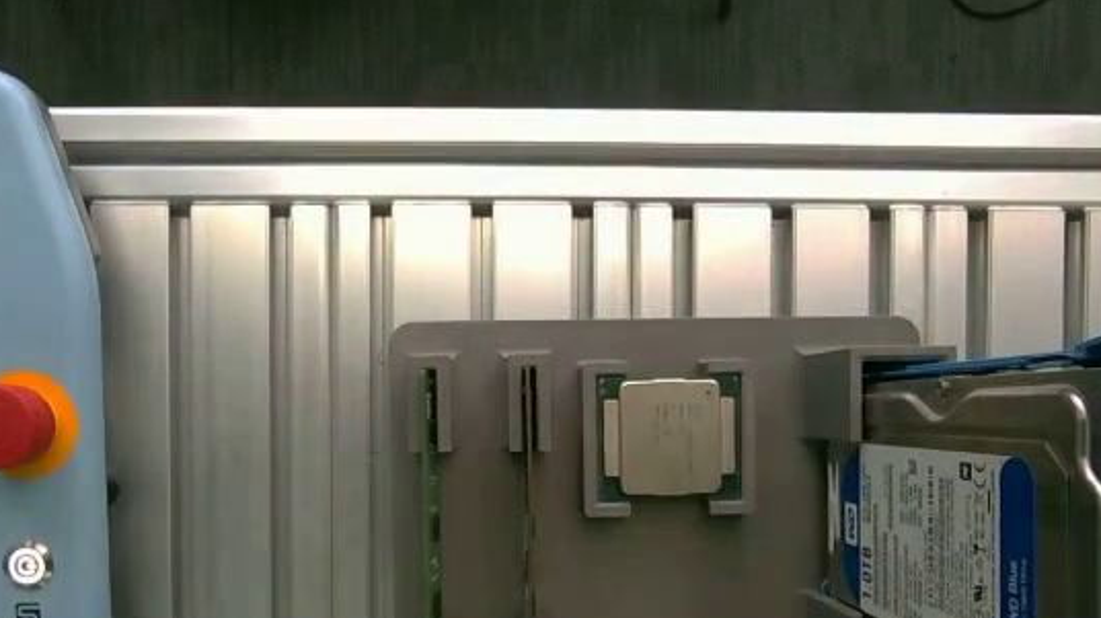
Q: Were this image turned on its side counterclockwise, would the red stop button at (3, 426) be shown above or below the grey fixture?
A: Below
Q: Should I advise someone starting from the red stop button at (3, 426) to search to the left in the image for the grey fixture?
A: No
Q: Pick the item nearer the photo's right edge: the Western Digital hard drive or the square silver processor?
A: The Western Digital hard drive
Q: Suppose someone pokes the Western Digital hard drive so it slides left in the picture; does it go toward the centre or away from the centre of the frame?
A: Toward the centre
